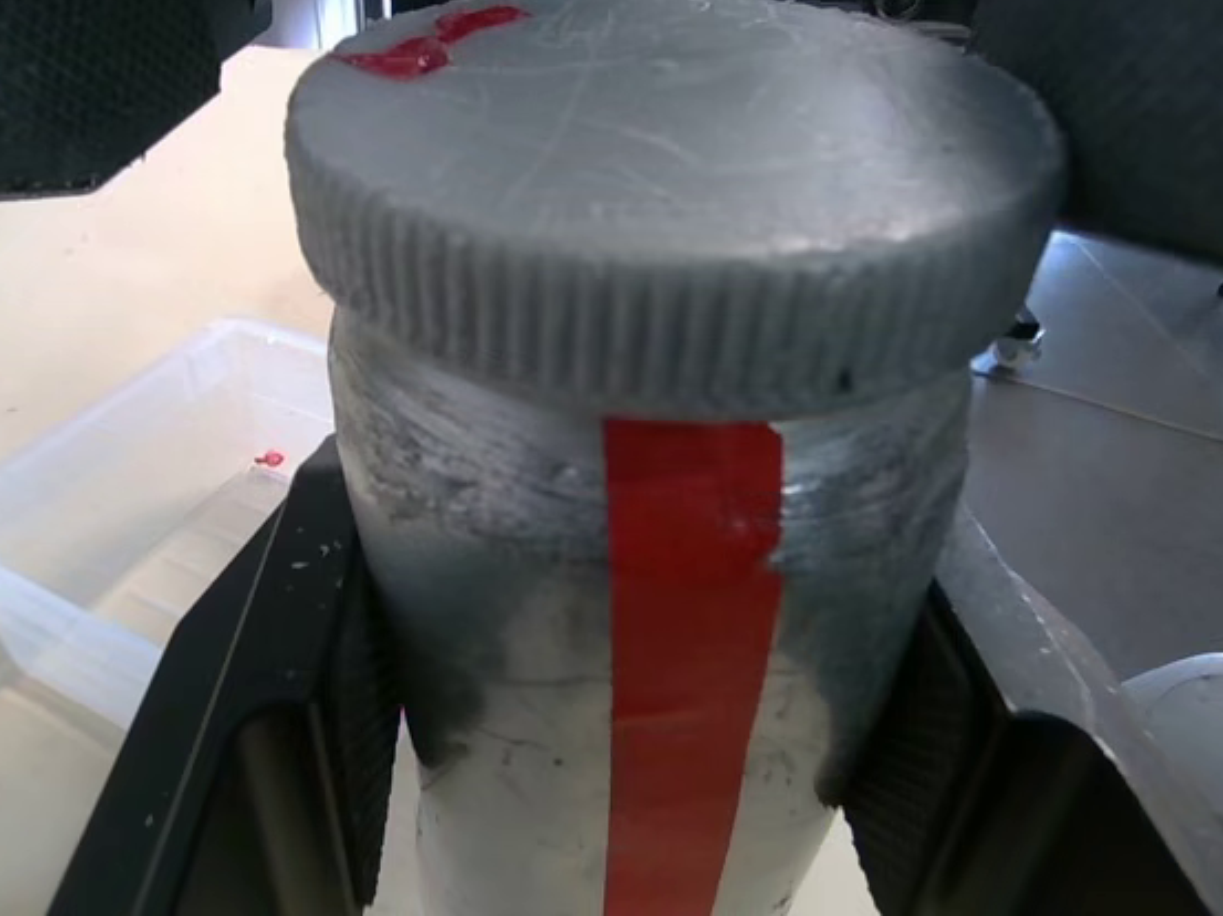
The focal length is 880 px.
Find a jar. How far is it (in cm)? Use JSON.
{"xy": [671, 583], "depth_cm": 5.5}
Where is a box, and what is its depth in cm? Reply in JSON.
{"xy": [120, 540], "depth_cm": 23.7}
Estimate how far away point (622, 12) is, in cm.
7.0
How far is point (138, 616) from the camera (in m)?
0.215
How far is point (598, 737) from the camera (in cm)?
6.3
